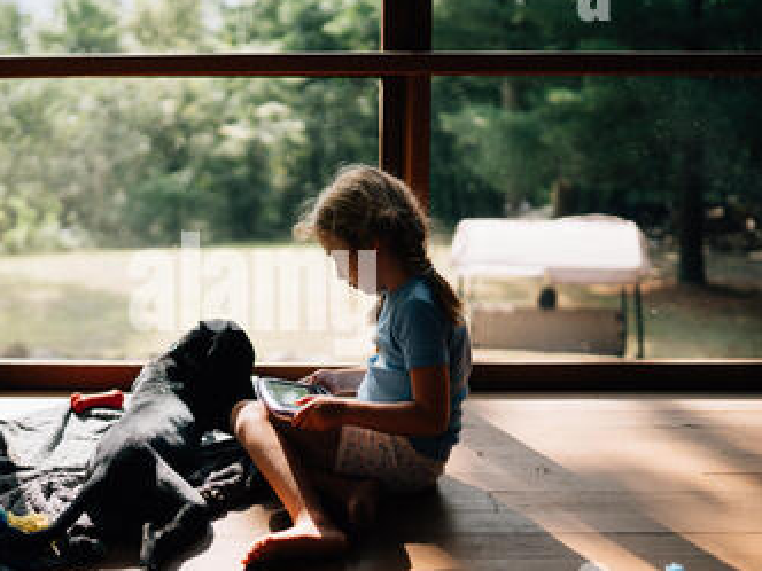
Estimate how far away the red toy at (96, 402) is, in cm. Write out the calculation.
Endpoints: (69, 404), (124, 399)
True span ≈ 15.1 cm
Span in the image = √((124 - 69)² + (404 - 399)²) = 55 px
Focal length ≈ 1090 px
Depth = focal length × true span / span in the image = 1090 × 15.1 / 55 = 299.3 cm
